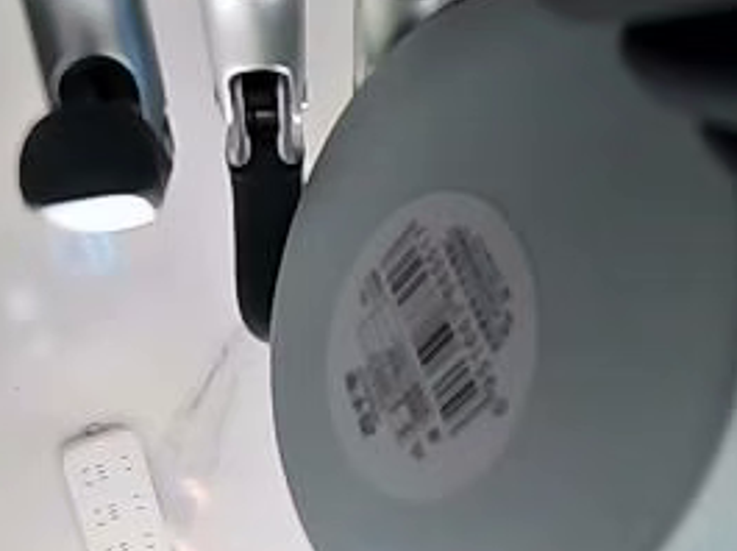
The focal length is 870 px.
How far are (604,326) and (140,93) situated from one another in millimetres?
83

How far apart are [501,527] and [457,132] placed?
0.046 metres

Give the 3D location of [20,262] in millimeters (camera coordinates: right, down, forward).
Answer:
(-299, -9, 744)

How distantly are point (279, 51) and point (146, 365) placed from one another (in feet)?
2.291

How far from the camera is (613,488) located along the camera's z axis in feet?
0.263

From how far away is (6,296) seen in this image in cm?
73.9

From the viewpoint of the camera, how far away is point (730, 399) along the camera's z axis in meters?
0.073

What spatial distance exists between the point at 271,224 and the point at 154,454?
0.700m

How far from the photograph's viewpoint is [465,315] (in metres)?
0.097

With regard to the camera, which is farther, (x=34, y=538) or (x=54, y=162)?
(x=34, y=538)

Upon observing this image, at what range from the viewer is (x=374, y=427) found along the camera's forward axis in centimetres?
10.7

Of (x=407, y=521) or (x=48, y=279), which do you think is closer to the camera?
(x=407, y=521)

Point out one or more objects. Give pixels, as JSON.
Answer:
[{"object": "mug", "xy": [488, 360]}]

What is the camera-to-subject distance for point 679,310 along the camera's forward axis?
0.255 ft

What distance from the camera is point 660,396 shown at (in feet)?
0.255

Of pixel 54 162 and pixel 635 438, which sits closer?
pixel 635 438

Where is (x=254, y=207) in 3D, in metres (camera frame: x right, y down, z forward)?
(-0.021, -0.012, 0.157)

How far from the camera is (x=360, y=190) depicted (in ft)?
0.385
